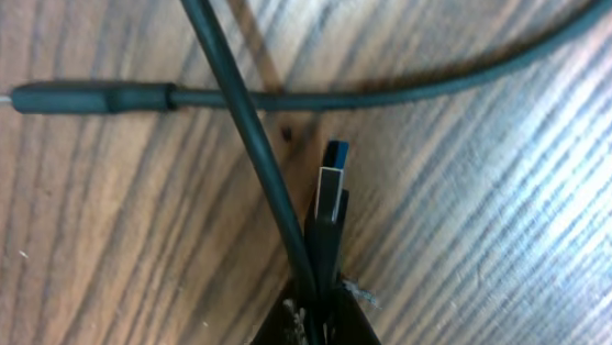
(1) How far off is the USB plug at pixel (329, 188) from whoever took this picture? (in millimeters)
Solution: Maybe 83 mm.
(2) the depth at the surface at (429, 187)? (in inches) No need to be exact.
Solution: Approximately 3 in.
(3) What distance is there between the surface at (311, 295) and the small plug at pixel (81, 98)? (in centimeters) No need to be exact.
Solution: 7 cm
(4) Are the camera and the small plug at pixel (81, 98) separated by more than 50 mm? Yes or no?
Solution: Yes.
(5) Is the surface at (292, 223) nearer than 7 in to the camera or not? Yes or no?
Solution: Yes.
